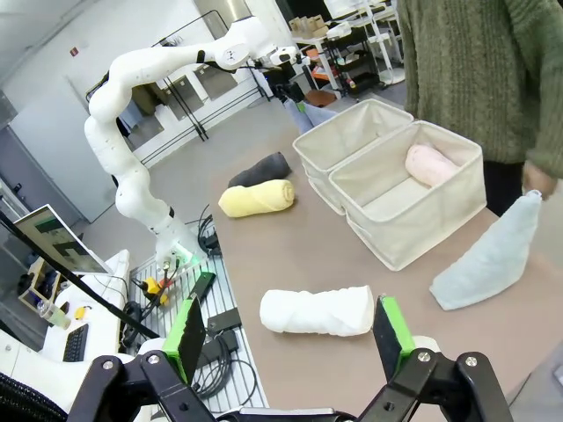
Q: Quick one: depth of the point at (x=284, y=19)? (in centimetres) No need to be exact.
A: ~383 cm
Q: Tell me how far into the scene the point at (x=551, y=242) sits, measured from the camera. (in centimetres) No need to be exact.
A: ~125 cm
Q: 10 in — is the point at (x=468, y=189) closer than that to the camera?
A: no
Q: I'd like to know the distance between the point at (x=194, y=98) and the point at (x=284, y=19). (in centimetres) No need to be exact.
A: ~167 cm
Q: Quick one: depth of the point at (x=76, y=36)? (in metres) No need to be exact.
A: ~2.95 m
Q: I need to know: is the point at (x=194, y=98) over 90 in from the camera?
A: yes
